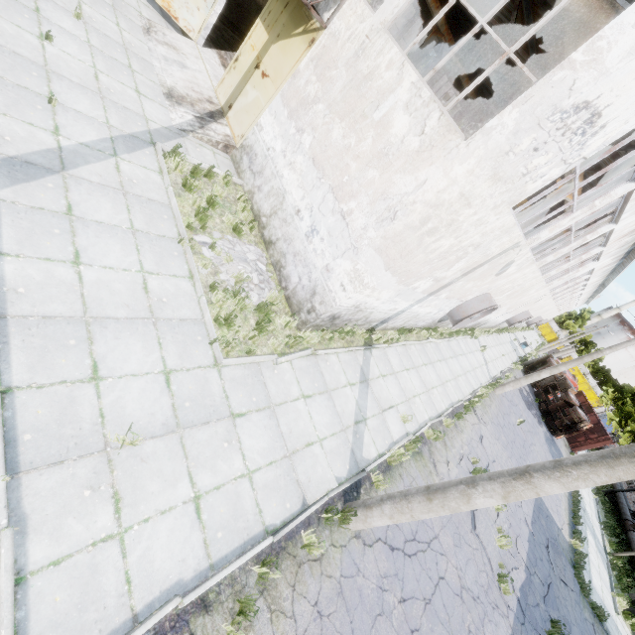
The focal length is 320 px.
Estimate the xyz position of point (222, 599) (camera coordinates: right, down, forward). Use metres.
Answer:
(-1.29, 3.84, 4.32)

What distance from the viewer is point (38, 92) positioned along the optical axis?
6.24 meters

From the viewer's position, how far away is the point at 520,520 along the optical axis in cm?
1287

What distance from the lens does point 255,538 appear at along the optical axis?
503 centimetres

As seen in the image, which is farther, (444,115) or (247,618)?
(444,115)

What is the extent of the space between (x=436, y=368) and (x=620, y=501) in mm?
29030

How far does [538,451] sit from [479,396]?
8558 millimetres

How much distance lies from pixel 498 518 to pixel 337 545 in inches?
342

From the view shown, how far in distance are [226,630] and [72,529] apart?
7.88 ft

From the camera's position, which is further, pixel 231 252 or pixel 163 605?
pixel 231 252

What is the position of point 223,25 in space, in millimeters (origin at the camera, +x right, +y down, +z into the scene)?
(-4607, -14358, 15602)

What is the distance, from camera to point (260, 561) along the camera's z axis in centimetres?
491

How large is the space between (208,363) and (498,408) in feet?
60.6

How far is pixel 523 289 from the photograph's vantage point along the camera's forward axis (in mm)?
16312

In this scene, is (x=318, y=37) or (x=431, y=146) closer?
(x=431, y=146)

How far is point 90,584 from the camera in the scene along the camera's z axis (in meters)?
3.51

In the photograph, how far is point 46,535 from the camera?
3455 mm

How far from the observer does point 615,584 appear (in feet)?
57.2

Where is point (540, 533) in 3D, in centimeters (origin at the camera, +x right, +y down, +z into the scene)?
(962, 932, 1371)

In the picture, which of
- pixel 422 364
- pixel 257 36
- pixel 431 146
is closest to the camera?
pixel 431 146

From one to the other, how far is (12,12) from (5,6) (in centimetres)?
13

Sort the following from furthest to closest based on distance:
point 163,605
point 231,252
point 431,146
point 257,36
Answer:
1. point 257,36
2. point 231,252
3. point 431,146
4. point 163,605

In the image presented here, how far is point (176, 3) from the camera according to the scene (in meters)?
11.2
